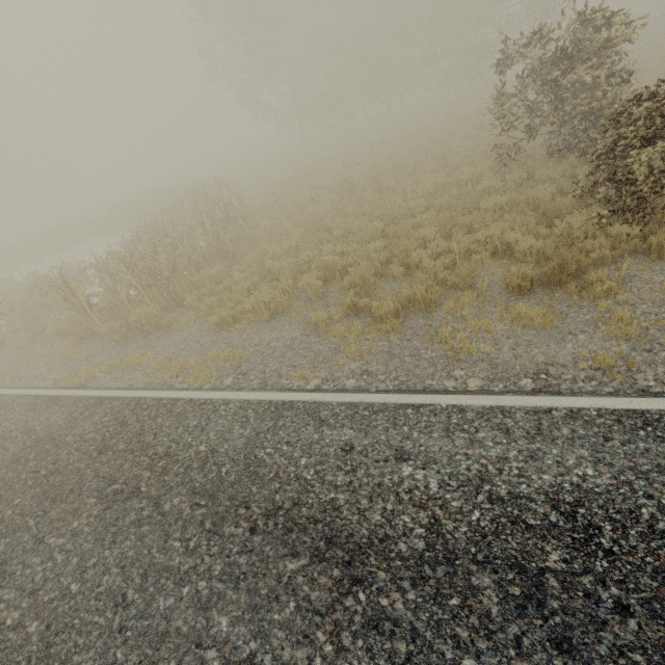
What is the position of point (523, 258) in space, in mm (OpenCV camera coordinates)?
(3779, -1472, 6590)

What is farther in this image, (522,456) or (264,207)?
(264,207)

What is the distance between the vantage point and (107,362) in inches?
296

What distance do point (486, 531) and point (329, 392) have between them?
2.58 m

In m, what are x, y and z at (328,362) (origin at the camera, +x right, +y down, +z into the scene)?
(-0.06, 0.50, 5.66)

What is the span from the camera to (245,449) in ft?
14.3

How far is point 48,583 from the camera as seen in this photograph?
359 cm

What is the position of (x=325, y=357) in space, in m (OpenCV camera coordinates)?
(-0.12, 0.44, 5.77)

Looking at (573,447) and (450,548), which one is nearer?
(450,548)

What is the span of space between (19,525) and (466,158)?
14.3 meters

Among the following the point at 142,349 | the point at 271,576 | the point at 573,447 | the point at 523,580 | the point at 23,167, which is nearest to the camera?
the point at 523,580

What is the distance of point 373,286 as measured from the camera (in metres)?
6.74

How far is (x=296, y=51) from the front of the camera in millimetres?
28531

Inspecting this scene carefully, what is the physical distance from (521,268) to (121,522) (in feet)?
22.2

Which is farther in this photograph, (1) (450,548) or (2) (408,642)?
(1) (450,548)

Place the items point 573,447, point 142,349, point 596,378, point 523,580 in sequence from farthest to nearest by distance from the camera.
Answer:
point 142,349 > point 596,378 > point 573,447 > point 523,580

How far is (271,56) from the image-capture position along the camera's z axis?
83.8ft

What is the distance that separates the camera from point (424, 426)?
3.92 metres

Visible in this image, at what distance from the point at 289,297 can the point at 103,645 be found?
623cm

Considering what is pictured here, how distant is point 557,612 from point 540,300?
4313mm

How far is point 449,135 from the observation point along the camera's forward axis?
1677 cm
